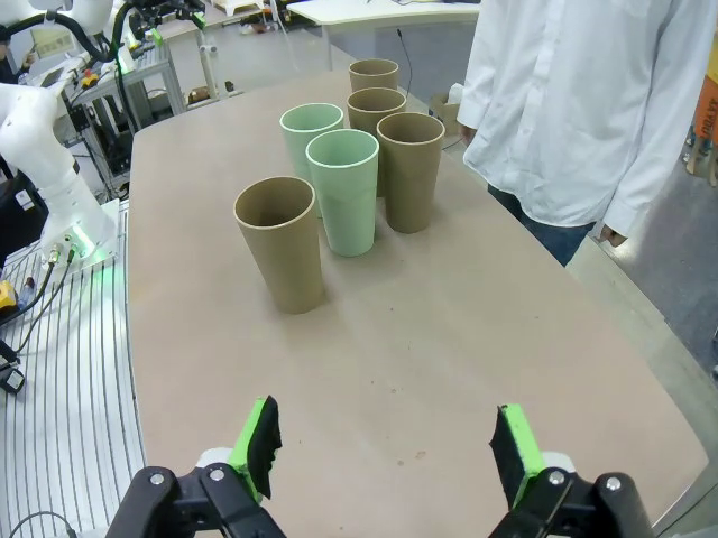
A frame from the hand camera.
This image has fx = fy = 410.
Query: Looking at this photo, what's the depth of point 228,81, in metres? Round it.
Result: 3.46 m.
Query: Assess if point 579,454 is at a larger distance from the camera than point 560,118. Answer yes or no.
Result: No.
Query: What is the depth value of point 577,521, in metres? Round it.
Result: 0.08 m.
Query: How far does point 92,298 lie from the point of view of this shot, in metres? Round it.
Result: 0.73 m.
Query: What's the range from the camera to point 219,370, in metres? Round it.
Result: 0.46 m.
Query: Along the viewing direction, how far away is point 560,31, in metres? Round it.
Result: 0.49 m.
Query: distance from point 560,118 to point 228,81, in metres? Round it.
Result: 3.73 m.
